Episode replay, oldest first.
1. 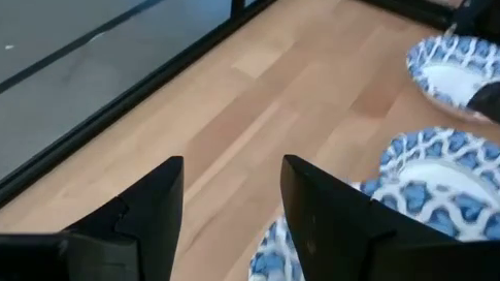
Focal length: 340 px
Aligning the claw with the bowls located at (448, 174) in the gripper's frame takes 28.9 cm to the right and 15.0 cm down.
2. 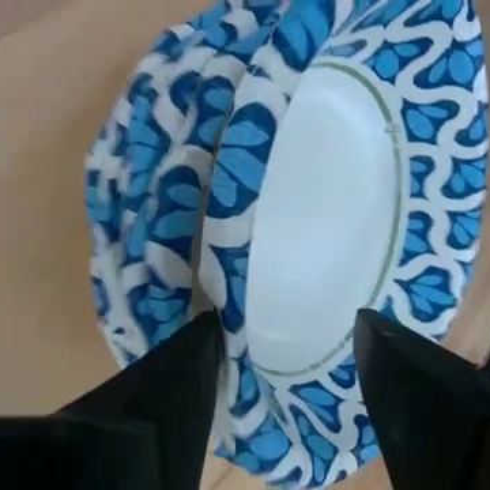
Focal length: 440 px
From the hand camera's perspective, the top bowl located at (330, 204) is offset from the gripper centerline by 0.4 cm up.
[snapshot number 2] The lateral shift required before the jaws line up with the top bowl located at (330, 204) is 3.2 cm to the right.
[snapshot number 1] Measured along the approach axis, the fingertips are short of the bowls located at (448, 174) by 26.1 cm.
